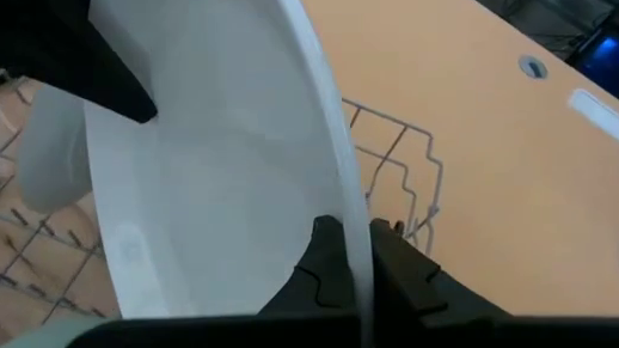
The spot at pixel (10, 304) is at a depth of 18 inches.
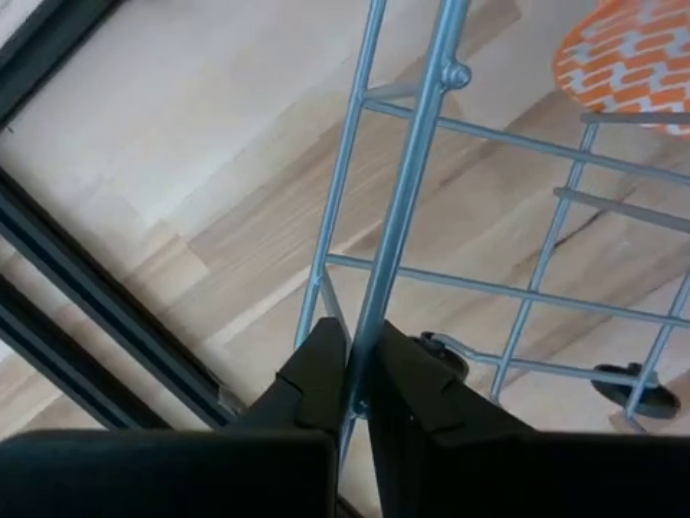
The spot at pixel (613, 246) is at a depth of 12 inches.
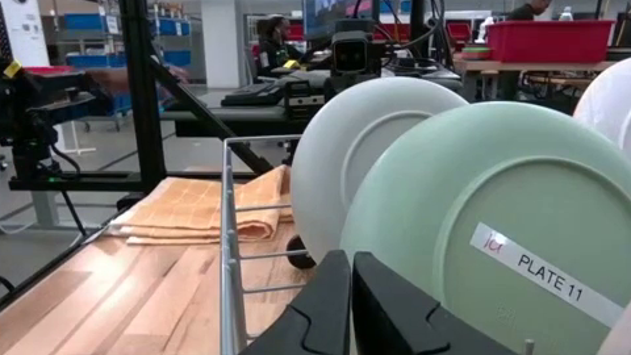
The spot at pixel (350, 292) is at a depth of 3 inches.
